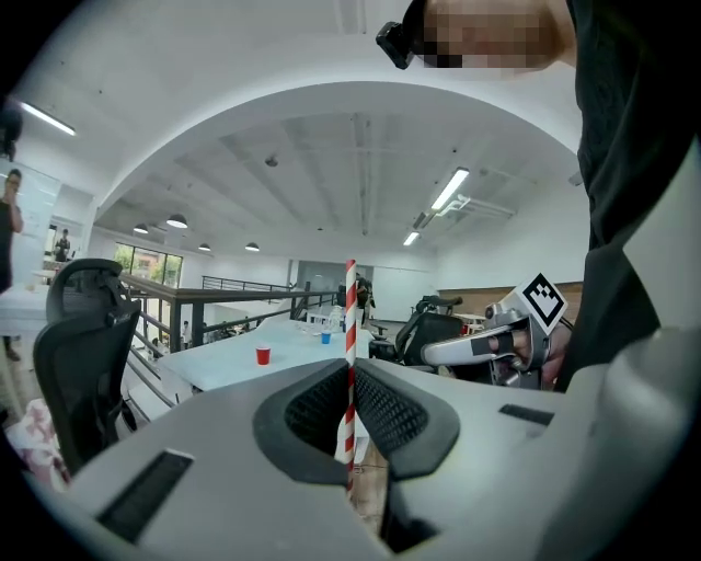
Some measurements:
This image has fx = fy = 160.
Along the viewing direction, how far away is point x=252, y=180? About 329 cm
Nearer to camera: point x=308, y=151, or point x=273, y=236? Point x=308, y=151
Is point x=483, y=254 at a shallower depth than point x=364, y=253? Yep
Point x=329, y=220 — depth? About 513 cm
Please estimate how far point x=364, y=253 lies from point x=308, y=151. About 400 cm
